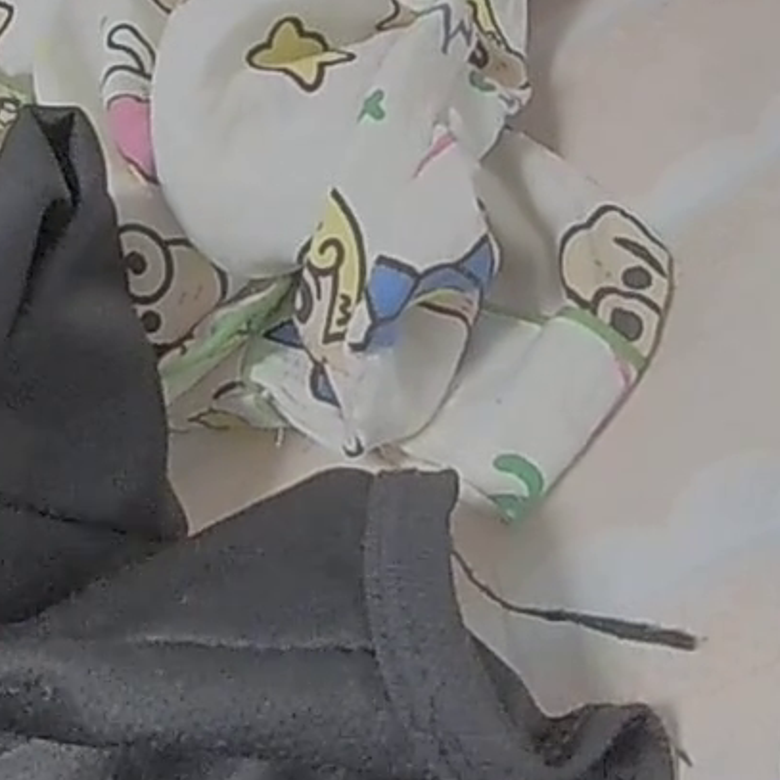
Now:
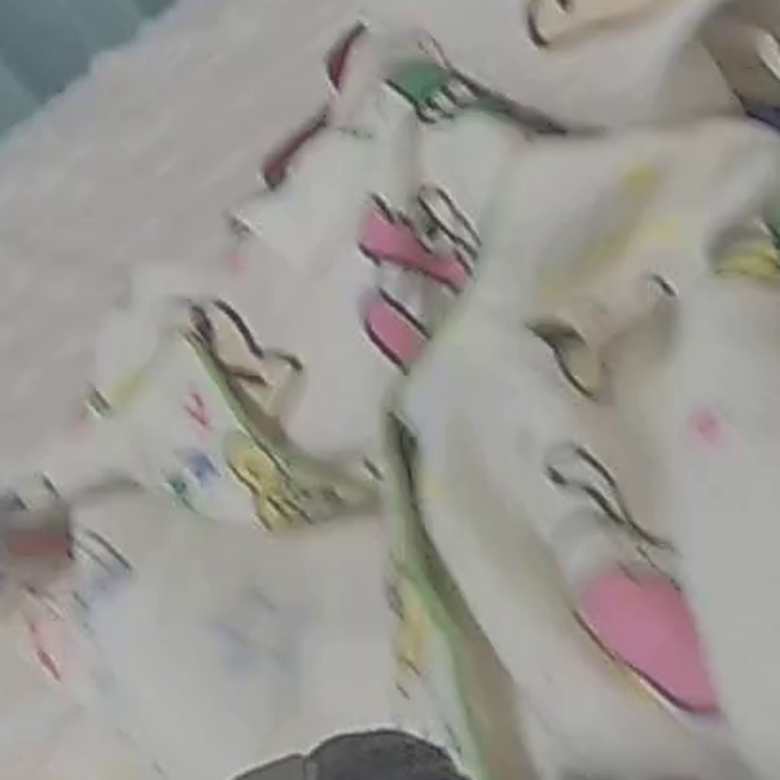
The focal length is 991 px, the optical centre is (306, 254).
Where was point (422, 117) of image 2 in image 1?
out of view
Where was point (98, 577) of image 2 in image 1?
out of view
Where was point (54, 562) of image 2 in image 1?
out of view
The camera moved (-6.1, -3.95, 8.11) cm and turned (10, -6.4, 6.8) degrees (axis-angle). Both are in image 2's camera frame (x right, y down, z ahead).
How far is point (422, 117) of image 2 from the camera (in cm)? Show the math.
In image 1: out of view, so can't triangulate
Estimated depth ≈ 23.4 cm
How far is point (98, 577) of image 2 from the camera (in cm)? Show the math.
In image 1: out of view, so can't triangulate
Estimated depth ≈ 23.7 cm
